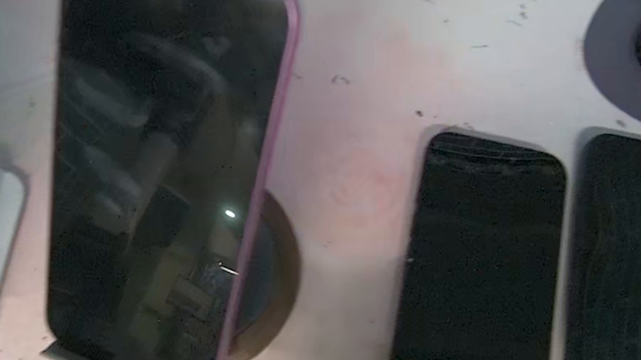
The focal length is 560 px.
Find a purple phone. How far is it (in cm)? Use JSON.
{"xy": [177, 22], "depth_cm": 16.6}
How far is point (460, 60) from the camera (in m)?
0.310
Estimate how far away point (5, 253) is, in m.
0.267
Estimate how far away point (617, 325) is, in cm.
26.7
